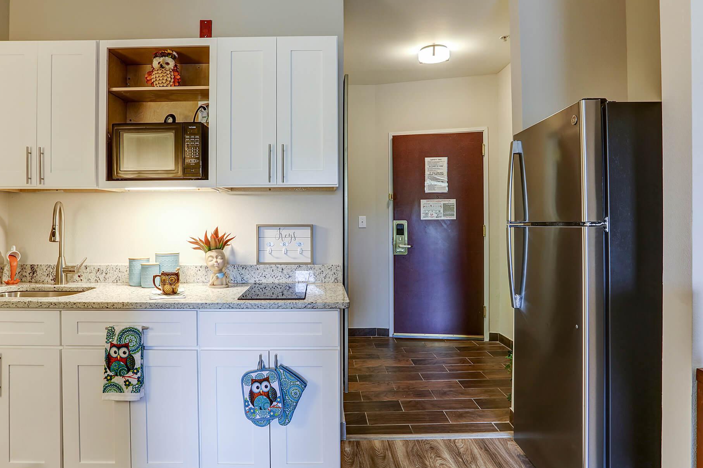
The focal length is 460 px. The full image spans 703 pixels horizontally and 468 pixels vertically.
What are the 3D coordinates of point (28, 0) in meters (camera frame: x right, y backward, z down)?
(-1.81, -2.43, -1.31)

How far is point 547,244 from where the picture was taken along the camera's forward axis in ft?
6.73

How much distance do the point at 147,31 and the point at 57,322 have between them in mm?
1613

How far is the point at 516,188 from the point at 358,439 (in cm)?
157

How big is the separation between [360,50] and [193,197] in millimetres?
2018

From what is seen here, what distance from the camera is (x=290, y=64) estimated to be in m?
2.20

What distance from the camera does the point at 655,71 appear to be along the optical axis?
2491 millimetres

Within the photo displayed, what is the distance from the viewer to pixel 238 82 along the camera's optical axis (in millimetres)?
2192

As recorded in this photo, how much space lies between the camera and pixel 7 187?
2.15 metres

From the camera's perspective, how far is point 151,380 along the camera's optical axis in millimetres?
1930

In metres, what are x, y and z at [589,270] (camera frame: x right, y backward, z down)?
(0.88, -1.78, 0.13)

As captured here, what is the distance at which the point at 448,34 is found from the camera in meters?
3.47

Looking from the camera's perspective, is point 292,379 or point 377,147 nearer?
point 292,379

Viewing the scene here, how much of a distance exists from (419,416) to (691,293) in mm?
1875

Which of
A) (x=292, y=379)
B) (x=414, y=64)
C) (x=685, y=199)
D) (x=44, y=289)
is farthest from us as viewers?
(x=414, y=64)

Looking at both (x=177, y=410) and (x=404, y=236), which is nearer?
(x=177, y=410)

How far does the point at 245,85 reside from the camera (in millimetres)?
2193

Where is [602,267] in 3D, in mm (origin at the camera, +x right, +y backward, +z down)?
(925, -1778, 121)

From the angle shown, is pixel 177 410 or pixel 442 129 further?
pixel 442 129

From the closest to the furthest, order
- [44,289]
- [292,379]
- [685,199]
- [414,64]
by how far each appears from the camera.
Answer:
[685,199] → [292,379] → [44,289] → [414,64]

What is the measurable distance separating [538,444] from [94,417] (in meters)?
1.98

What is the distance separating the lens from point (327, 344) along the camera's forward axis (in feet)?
6.45

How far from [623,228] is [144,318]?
1922 millimetres
